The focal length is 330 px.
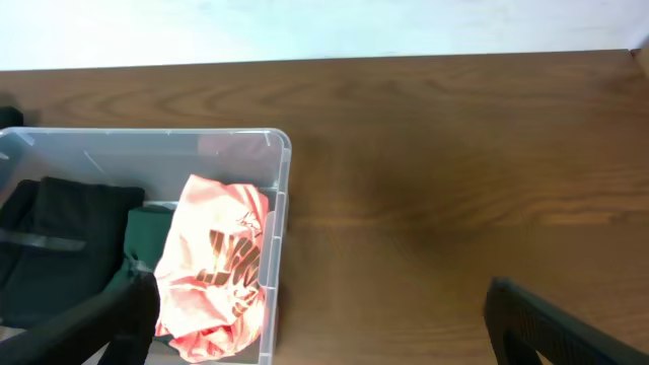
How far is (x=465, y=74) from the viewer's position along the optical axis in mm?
604

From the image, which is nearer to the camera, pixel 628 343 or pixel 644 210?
pixel 628 343

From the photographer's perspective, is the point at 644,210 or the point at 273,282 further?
the point at 644,210

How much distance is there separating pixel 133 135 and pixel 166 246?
0.480 feet

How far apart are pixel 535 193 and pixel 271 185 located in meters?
0.39

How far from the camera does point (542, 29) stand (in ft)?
1.93

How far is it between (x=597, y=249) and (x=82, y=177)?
0.74m

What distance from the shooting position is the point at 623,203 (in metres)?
0.47

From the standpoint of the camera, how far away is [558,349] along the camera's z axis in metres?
0.07

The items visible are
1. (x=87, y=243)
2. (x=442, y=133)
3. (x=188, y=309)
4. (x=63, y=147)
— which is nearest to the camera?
(x=188, y=309)

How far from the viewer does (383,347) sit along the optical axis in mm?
401

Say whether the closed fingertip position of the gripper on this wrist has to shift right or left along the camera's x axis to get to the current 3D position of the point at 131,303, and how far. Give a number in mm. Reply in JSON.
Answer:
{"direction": "left", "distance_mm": 48}

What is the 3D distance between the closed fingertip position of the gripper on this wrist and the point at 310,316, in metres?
0.36

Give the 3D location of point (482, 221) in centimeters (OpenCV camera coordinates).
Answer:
(22.9, 5.8, 46.8)

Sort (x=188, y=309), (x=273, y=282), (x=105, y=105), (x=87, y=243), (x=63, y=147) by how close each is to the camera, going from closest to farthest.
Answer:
(x=273, y=282) → (x=188, y=309) → (x=87, y=243) → (x=63, y=147) → (x=105, y=105)

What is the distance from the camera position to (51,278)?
0.37 m

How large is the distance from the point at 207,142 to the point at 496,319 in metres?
0.39

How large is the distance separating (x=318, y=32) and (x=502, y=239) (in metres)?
0.46

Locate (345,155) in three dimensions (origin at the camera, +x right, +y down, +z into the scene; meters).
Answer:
(0.038, -0.041, 0.534)

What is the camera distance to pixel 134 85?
636mm

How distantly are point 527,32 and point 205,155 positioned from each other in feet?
1.97

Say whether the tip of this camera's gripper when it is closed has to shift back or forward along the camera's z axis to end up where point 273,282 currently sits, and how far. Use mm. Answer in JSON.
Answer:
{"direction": "forward", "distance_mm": 221}

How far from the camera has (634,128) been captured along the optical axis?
52.8 cm

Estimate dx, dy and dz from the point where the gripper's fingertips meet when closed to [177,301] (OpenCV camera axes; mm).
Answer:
(-161, 100, 273)

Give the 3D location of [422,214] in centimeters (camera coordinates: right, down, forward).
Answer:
(14.7, 4.8, 47.8)

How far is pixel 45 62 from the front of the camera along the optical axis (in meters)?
0.66

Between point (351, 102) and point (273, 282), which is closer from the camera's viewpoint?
point (273, 282)
